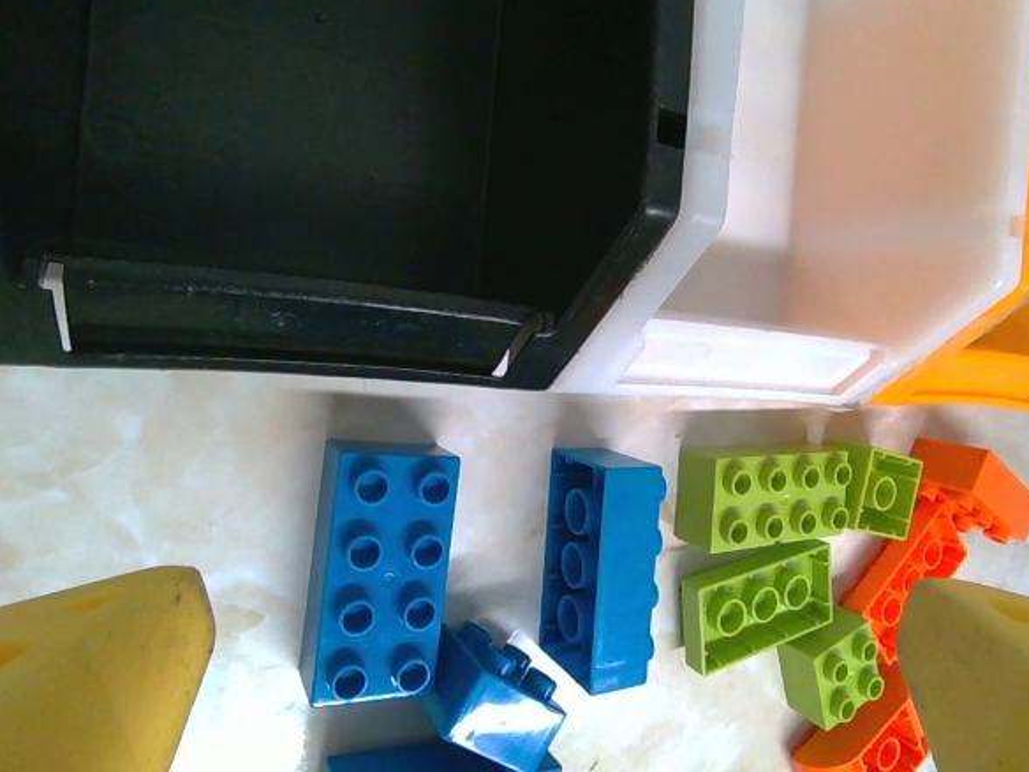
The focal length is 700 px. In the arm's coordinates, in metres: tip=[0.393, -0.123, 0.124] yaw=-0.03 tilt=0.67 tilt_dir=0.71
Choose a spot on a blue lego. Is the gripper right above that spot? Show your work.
Blue lego: pixel (388, 497)
Spot straight below the gripper: (376, 488)
Offset right in the image ≈ 0.004 m
Offset up in the image ≈ -0.004 m
Image right, in the arm's axes = (cos(yaw), sin(yaw)) = (cos(-0.03), sin(-0.03)) = (1.000, -0.030)
Image up, in the arm's axes = (-sin(yaw), cos(yaw)) = (0.030, 1.000)
Move = offset right × image right + offset up × image up = 0.004 × (1.000, -0.030) + (-0.004) × (0.030, 1.000) = (0.004, -0.004) m
New position = tip + move = (0.393, -0.123) + (0.004, -0.004) = (0.397, -0.127) m
Length of the move = √(0.004² + (-0.004)²) = 0.006 m
Lined up (within 0.02 m)? 0.006 < 0.02, so yes
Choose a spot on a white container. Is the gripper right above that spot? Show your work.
White container: pixel (857, 177)
Spot straight below the gripper: (376, 488)
Offset right in the image ≈ 0.152 m
Offset up in the image ≈ 0.091 m
Image right, in the arm's axes = (cos(yaw), sin(yaw)) = (cos(-0.03), sin(-0.03)) = (1.000, -0.030)
Image up, in the arm's axes = (-sin(yaw), cos(yaw)) = (0.030, 1.000)
Move = offset right × image right + offset up × image up = 0.152 × (1.000, -0.030) + 0.091 × (0.030, 1.000) = (0.155, 0.086) m
New position = tip + move = (0.393, -0.123) + (0.155, 0.086) = (0.548, -0.037) m
Length of the move = √(0.155² + 0.086²) = 0.177 m
Lined up (within 0.02 m)? 0.177 ≥ 0.02, so no
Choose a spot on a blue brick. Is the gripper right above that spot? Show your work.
Blue brick: pixel (607, 494)
Spot straight below the gripper: (376, 488)
Offset right in the image ≈ 0.060 m
Offset up in the image ≈ -0.005 m
Image right, in the arm's axes = (cos(yaw), sin(yaw)) = (cos(-0.03), sin(-0.03)) = (1.000, -0.030)
Image up, in the arm's axes = (-sin(yaw), cos(yaw)) = (0.030, 1.000)
Move = offset right × image right + offset up × image up = 0.060 × (1.000, -0.030) + (-0.005) × (0.030, 1.000) = (0.060, -0.007) m
New position = tip + move = (0.393, -0.123) + (0.060, -0.007) = (0.453, -0.130) m
Length of the move = √(0.060² + (-0.007)²) = 0.060 m
Lined up (within 0.02 m)? 0.060 ≥ 0.02, so no
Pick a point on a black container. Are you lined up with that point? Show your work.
Black container: pixel (356, 150)
Spot straight below the gripper: (376, 488)
Offset right in the image ≈ -0.001 m
Offset up in the image ≈ 0.086 m
Image right, in the arm's axes = (cos(yaw), sin(yaw)) = (cos(-0.03), sin(-0.03)) = (1.000, -0.030)
Image up, in the arm's axes = (-sin(yaw), cos(yaw)) = (0.030, 1.000)
Move = offset right × image right + offset up × image up = -0.001 × (1.000, -0.030) + 0.086 × (0.030, 1.000) = (0.002, 0.086) m
New position = tip + move = (0.393, -0.123) + (0.002, 0.086) = (0.395, -0.037) m
Length of the move = √(0.002² + 0.086²) = 0.086 m
Lined up (within 0.02 m)? 0.086 ≥ 0.02, so no
